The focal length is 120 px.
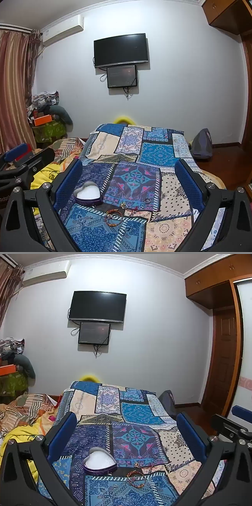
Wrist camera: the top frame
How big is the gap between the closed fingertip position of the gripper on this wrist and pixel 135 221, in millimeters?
274

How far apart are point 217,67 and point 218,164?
1380 millimetres

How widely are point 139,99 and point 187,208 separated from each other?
1.455 m

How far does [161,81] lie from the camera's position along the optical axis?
1449mm

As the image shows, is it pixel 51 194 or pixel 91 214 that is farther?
pixel 91 214

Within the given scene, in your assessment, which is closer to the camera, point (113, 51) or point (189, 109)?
point (113, 51)

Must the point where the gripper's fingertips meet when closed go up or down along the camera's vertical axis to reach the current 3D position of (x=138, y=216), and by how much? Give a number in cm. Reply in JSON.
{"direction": "down", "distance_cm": 23.6}

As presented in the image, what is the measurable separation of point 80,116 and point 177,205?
1787mm

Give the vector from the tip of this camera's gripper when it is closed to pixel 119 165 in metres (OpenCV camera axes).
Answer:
(-0.034, 0.139, 0.390)

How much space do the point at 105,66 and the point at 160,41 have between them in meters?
0.830

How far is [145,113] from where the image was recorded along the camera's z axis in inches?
63.71

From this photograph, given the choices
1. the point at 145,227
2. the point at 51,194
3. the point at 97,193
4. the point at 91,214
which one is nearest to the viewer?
the point at 51,194

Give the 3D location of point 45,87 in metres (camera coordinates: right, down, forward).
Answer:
(-1.476, -0.710, 1.749)

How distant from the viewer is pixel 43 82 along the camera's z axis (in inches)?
68.00

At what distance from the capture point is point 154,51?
1.338m

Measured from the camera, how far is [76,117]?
181.1 centimetres

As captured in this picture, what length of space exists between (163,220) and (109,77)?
5.114 feet

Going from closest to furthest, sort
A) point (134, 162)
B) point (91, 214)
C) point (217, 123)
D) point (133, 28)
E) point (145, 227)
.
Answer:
point (145, 227) → point (91, 214) → point (134, 162) → point (133, 28) → point (217, 123)

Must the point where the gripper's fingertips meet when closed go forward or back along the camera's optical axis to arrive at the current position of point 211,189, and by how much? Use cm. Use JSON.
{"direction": "back", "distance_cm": 6.3}

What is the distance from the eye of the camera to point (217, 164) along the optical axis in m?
1.208

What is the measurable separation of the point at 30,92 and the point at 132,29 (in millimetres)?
2030

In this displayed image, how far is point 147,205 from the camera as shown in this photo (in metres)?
0.335

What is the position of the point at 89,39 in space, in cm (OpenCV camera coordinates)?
(-55.7, -130.7, 140.4)

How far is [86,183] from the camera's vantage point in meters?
0.390

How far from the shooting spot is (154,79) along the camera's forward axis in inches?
57.34

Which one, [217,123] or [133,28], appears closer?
[133,28]

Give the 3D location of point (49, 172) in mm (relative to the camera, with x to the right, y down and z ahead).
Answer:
(-446, 268, 549)
